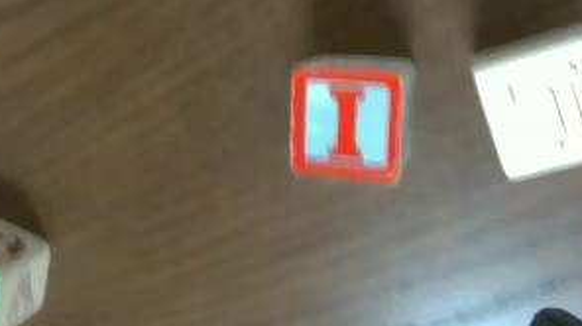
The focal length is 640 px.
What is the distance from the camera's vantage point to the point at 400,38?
0.629 feet

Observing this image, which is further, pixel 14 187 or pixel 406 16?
pixel 14 187

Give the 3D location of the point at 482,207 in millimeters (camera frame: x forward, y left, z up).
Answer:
(198, -58, -13)

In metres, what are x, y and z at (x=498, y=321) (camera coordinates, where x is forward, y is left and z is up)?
(0.206, -0.064, -0.049)

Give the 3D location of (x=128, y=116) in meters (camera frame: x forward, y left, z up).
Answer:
(0.225, 0.058, 0.017)

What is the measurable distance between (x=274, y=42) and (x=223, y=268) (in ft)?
0.272

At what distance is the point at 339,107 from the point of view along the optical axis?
17.0 centimetres

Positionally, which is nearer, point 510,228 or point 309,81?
point 309,81

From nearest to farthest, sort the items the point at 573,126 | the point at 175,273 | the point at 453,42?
the point at 573,126 < the point at 453,42 < the point at 175,273

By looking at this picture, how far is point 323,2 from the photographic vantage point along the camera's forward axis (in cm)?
19.5

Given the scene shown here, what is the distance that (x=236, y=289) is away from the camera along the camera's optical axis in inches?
9.06

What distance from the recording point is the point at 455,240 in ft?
0.667

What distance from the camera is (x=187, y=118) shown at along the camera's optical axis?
0.218m

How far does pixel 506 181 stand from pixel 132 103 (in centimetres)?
12.6

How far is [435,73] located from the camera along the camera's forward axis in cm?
19.2

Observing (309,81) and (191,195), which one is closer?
(309,81)

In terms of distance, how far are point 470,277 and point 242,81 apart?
9.5 cm

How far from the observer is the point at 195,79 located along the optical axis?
21.4 centimetres

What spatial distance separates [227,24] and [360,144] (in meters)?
0.066

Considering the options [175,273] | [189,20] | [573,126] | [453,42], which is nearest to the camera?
[573,126]

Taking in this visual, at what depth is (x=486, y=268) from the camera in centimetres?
20.3

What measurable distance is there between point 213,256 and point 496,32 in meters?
0.121
